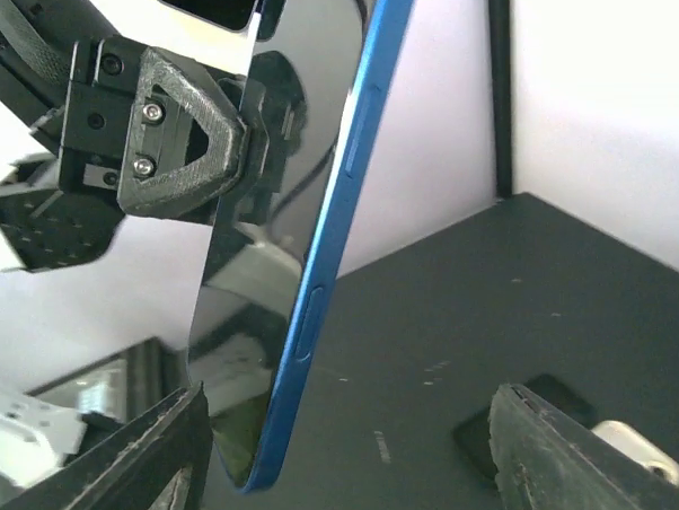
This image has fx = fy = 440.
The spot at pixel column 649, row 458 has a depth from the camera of 434 millimetres.
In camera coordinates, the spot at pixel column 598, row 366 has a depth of 530 millimetres.
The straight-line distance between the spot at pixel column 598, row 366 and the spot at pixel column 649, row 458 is 118 millimetres.
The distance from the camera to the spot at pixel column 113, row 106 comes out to 184 millimetres.
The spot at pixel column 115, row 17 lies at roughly 532 millimetres from the camera.
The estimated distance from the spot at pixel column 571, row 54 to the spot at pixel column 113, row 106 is 658 millimetres.
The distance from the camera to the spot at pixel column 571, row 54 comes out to 629 millimetres.
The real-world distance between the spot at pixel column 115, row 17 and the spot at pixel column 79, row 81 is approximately 450 millimetres.
